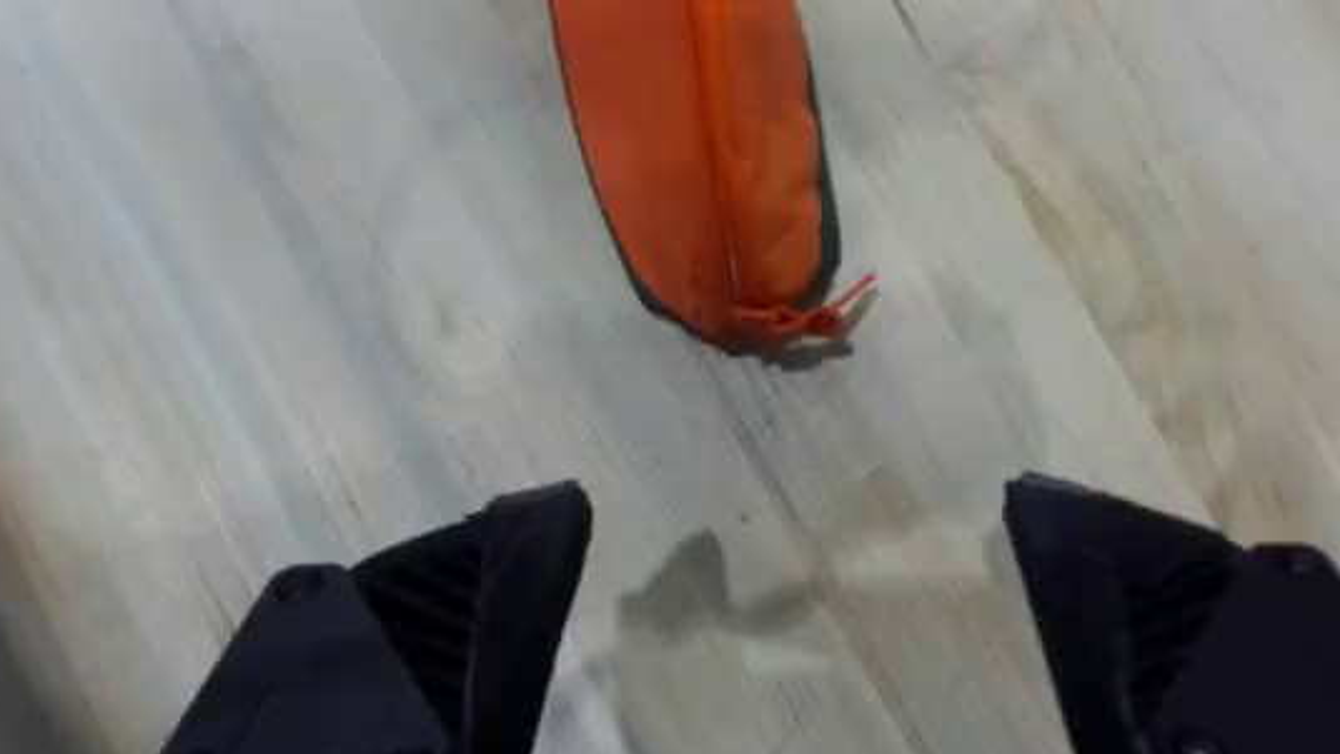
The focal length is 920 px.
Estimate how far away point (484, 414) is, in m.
0.34
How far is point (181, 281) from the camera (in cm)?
35.0
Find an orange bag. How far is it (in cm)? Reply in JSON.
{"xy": [690, 86], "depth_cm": 26.3}
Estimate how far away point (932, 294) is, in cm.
34.2
